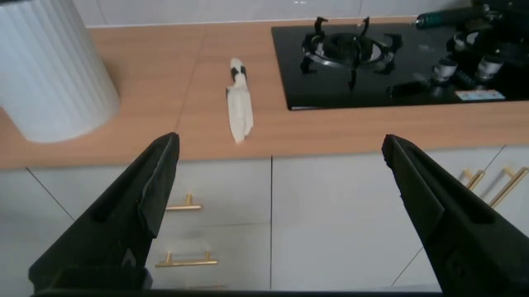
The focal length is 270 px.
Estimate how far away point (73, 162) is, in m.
0.408
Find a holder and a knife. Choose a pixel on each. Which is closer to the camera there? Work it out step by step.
Holder: at (50, 74), depth ~ 37.0 cm
Knife: at (240, 110), depth ~ 42.8 cm
Compare the depths: 37.0 < 42.8
Answer: holder
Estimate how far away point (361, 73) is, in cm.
52.2
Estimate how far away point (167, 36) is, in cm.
65.6
